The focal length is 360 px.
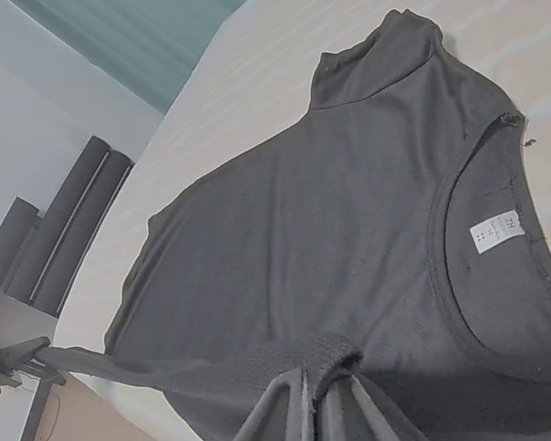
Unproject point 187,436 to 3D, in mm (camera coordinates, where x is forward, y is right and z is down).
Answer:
(323, -87, 210)

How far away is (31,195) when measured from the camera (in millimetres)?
2129

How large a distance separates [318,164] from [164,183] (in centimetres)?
50.2

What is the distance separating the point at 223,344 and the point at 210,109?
2.073ft

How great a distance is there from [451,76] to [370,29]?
0.223m

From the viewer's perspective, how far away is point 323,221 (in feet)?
1.063

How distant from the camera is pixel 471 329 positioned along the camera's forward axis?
183 millimetres

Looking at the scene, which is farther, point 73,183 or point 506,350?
point 73,183

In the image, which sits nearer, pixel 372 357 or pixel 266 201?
pixel 372 357

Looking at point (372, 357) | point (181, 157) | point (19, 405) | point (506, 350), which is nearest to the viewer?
point (506, 350)

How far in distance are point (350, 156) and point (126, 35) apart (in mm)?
2448

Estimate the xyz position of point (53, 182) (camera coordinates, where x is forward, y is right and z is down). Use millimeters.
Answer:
(2234, -1504, -234)

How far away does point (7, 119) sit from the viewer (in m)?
2.044

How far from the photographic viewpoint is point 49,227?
81.77 inches

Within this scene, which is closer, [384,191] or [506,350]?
[506,350]

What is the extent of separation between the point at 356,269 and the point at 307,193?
4.60 inches

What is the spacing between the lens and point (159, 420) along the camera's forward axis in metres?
0.373

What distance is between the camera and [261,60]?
0.737m

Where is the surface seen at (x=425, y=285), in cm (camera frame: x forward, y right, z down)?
(21.8, 9.5, 4.2)

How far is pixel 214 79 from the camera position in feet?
3.192

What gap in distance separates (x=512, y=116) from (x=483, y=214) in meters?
0.075

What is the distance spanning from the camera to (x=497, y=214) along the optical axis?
204 millimetres

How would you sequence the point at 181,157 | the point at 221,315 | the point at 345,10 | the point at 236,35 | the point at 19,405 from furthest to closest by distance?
the point at 19,405
the point at 236,35
the point at 181,157
the point at 345,10
the point at 221,315
